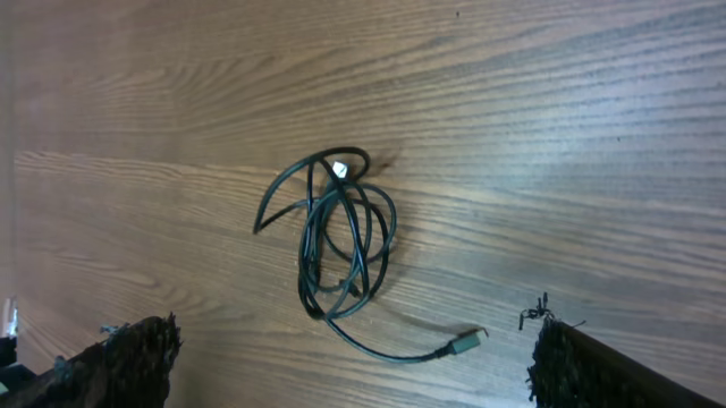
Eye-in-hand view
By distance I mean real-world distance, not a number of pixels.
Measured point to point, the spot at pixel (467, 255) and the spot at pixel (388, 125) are 12.9 cm apart.
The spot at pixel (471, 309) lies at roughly 29.5 cm from the camera.
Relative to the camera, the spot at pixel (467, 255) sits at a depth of 29.4 cm.
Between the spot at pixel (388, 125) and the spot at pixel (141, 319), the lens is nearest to the spot at pixel (388, 125).
